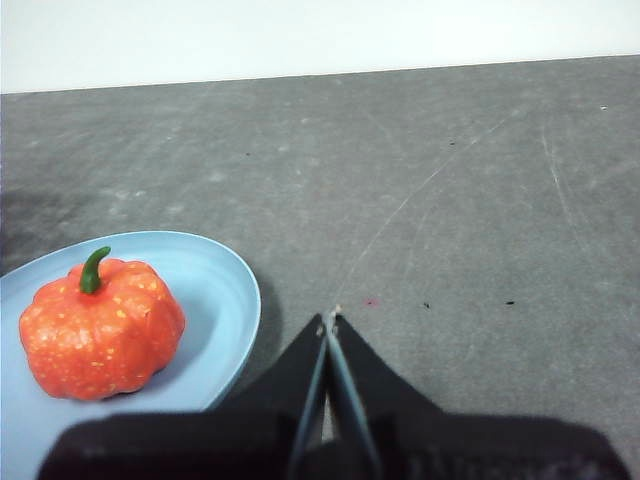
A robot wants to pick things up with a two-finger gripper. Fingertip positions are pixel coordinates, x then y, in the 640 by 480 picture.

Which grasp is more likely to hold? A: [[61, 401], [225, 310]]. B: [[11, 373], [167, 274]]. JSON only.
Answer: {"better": "B", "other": "slips"}

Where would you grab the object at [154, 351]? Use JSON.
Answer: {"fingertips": [[10, 364], [179, 282]]}

